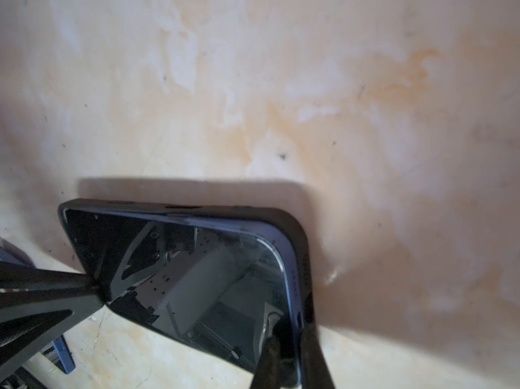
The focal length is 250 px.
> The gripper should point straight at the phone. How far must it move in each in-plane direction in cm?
left by 3.6 and up by 2.1
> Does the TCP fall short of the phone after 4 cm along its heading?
no
